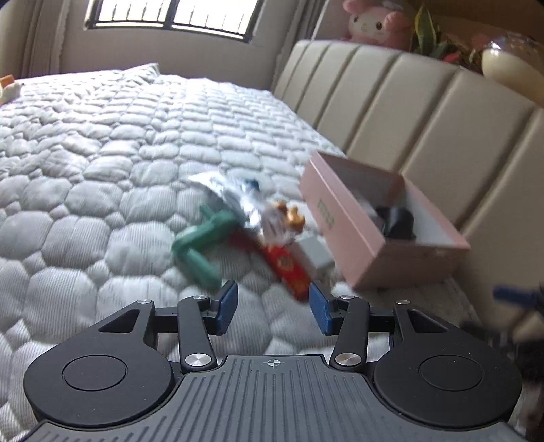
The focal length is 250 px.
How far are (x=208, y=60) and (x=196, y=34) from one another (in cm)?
25.3

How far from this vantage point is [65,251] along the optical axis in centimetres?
17.4

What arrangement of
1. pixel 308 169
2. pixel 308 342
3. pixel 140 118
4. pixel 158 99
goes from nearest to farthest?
1. pixel 308 342
2. pixel 308 169
3. pixel 140 118
4. pixel 158 99

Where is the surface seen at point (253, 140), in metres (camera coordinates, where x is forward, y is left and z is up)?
(0.526, 0.041, 0.180)

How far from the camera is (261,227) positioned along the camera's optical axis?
0.782 ft

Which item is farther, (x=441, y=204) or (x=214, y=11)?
(x=214, y=11)

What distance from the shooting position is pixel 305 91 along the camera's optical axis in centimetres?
87.8

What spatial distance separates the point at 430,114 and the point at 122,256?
55.3 cm

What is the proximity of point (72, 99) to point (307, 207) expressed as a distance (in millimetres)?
674

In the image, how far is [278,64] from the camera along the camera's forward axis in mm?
1732

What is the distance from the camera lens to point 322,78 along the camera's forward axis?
0.777 m

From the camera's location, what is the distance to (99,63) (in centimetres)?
135.2

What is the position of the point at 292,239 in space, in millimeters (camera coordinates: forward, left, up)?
(250, -19, -15)

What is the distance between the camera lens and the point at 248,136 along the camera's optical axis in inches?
21.08

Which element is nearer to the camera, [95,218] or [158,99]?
[95,218]

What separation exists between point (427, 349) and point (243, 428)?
0.180ft

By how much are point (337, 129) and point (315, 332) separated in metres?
0.619

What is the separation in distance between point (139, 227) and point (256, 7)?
2.156m

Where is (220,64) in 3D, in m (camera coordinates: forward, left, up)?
(1.715, 0.415, 1.277)

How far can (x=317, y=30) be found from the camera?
100.6 centimetres

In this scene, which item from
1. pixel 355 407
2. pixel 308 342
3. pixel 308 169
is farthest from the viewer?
pixel 308 169

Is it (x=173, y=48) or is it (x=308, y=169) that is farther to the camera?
(x=173, y=48)

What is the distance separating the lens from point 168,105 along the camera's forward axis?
1.921 ft
